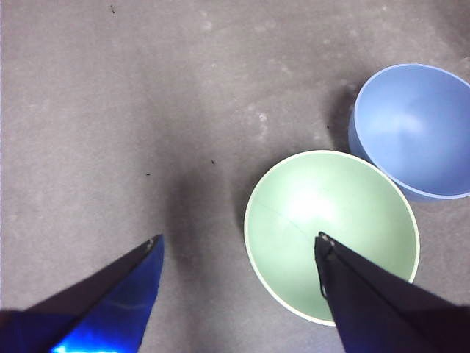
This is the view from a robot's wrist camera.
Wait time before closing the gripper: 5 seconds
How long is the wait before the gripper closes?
The wait is 5 seconds.
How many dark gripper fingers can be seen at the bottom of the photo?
Two dark gripper fingers can be seen.
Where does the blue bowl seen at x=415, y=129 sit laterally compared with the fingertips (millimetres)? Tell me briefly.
210 mm right, more or less.
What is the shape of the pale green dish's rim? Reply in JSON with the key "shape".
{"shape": "round"}
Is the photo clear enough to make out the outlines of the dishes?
Yes, the outlines of the dishes are clear and easy to make out.
